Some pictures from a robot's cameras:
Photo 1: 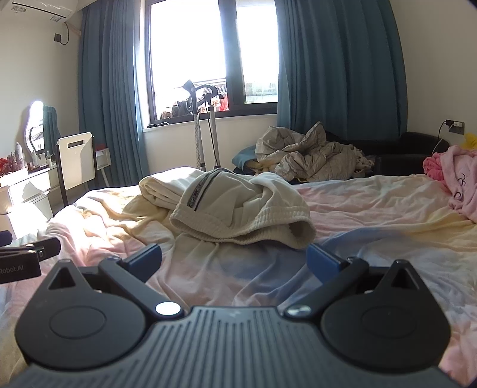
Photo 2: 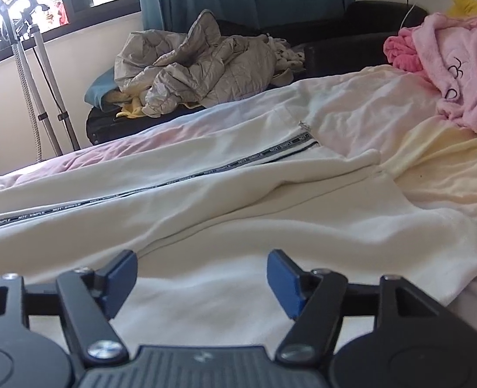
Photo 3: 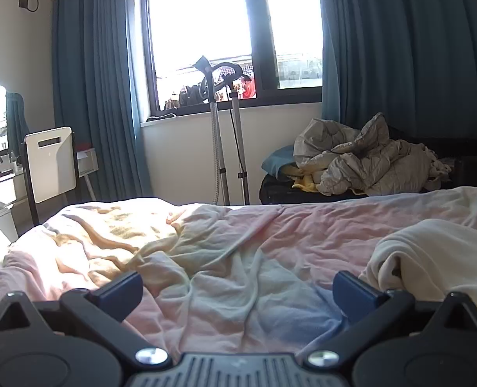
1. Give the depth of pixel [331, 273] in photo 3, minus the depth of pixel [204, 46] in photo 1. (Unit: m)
-1.31m
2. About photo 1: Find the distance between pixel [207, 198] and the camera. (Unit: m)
approximately 0.48m
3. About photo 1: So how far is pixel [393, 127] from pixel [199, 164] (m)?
approximately 1.72m
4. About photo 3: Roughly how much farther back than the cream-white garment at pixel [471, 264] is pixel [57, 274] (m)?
approximately 0.17m
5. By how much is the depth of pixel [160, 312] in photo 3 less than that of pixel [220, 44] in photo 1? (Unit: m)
1.34m
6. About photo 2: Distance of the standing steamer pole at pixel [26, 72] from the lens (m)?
approximately 1.11m
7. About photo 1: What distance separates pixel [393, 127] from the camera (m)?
approximately 1.55m
